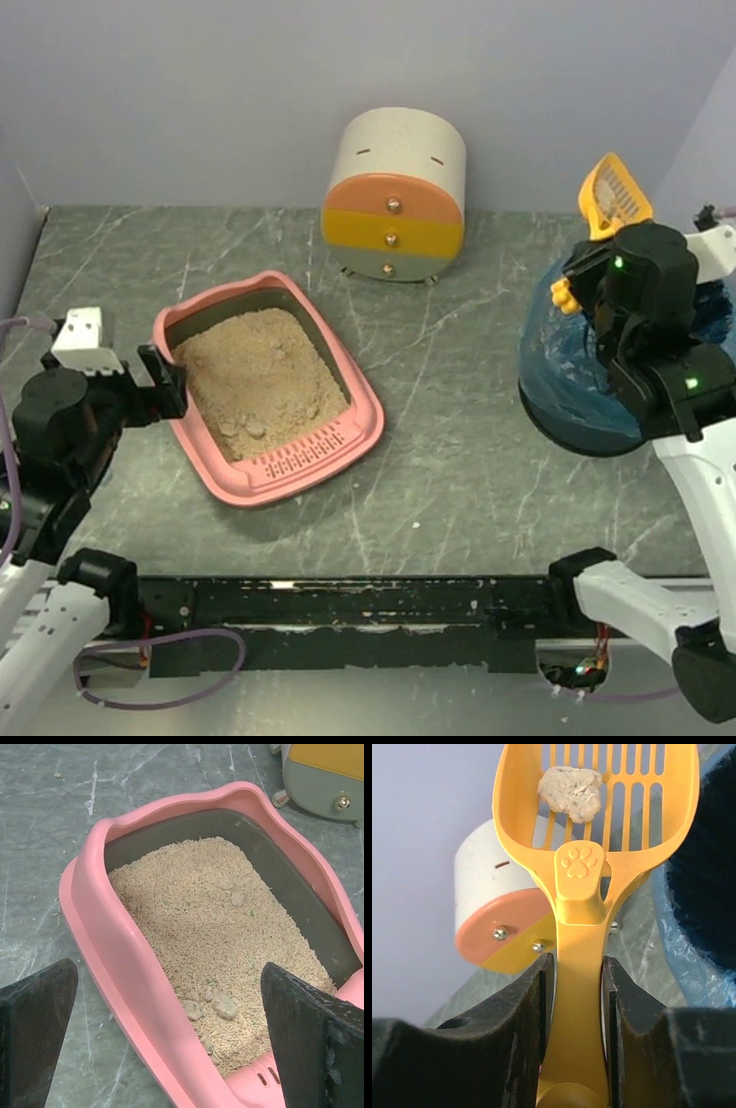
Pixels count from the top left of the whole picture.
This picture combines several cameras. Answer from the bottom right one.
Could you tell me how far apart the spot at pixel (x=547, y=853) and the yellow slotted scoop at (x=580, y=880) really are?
0.035 m
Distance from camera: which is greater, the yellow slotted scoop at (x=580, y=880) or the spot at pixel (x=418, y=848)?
The spot at pixel (x=418, y=848)
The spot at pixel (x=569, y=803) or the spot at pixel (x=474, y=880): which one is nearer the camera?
The spot at pixel (x=569, y=803)
